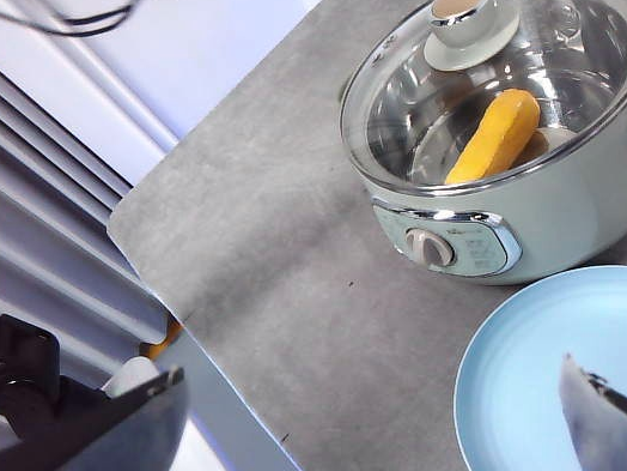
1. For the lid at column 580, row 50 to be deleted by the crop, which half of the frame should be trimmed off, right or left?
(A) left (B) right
B
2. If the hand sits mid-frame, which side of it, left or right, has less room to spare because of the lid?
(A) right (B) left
A
